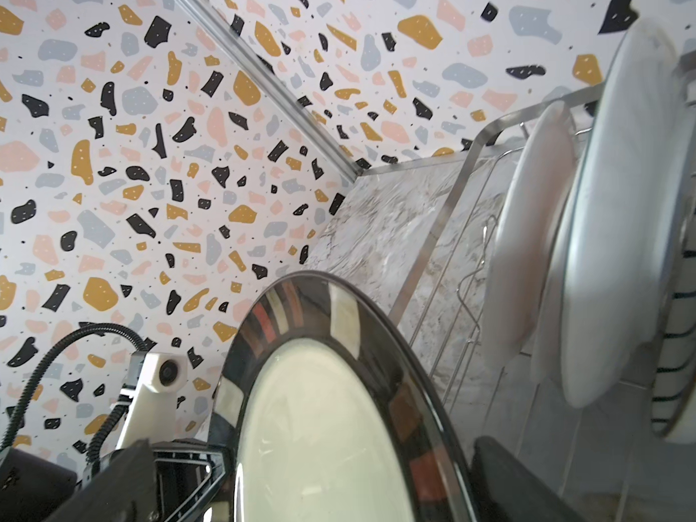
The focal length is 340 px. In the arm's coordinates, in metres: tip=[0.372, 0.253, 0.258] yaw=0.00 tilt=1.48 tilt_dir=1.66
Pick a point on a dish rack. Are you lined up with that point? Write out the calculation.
Dish rack: pixel (679, 507)
Going straight down, the gripper lands at: (403, 510)
Gap right in the picture ≈ 0.070 m
Gap up in the picture ≈ 0.041 m
Picture right, in the arm's axes = (cos(yaw), sin(yaw)) = (cos(0.00), sin(0.00)) = (1.000, 0.000)
Picture up, in the arm's axes = (-sin(yaw), cos(yaw)) = (0.000, 1.000)
Move = gap right · picture right + gap up · picture up = 0.070 · (1.000, 0.000) + 0.041 · (0.000, 1.000) = (0.070, 0.041) m
Goal = tip + move = (0.372, 0.253) + (0.070, 0.041) = (0.442, 0.294) m
Length of the move = √(0.070² + 0.041²) = 0.081 m
Lined up (within 0.02 m)? 0.081 ≥ 0.02, so no
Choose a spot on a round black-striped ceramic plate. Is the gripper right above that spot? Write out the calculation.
Round black-striped ceramic plate: pixel (308, 306)
Going straight down, the gripper lands at: (403, 510)
Gap right in the picture ≈ -0.019 m
Gap up in the picture ≈ 0.088 m
Picture right, in the arm's axes = (cos(yaw), sin(yaw)) = (cos(0.00), sin(0.00)) = (1.000, 0.000)
Picture up, in the arm's axes = (-sin(yaw), cos(yaw)) = (0.000, 1.000)
Move = gap right · picture right + gap up · picture up = -0.019 · (1.000, 0.000) + 0.088 · (0.000, 1.000) = (-0.019, 0.088) m
Goal = tip + move = (0.372, 0.253) + (-0.019, 0.088) = (0.353, 0.341) m
Length of the move = √((-0.019)² + 0.088²) = 0.090 m
Lined up (within 0.02 m)? 0.090 ≥ 0.02, so no
